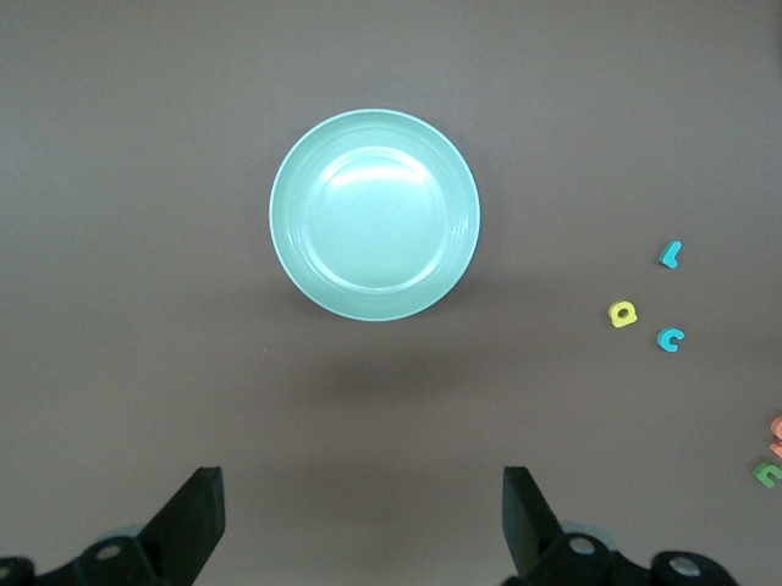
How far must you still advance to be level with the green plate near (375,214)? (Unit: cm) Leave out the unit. 31.2
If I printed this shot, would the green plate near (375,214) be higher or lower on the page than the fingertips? higher
